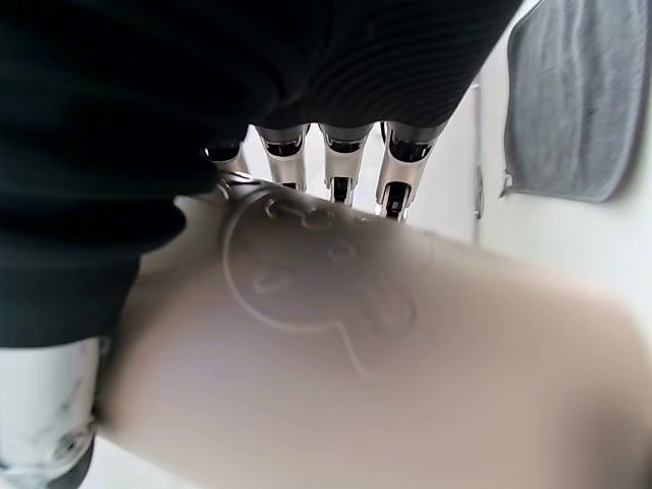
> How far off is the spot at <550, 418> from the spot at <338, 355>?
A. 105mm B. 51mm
B
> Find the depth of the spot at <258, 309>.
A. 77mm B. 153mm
A
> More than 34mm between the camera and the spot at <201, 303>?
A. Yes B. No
A
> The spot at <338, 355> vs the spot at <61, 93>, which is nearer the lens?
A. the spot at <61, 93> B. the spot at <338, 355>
A
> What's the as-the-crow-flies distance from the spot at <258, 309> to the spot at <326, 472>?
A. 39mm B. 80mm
A
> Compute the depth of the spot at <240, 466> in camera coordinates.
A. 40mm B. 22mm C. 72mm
C
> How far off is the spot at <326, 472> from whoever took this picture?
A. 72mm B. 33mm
A
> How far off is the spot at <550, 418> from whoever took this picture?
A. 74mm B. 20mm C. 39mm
A
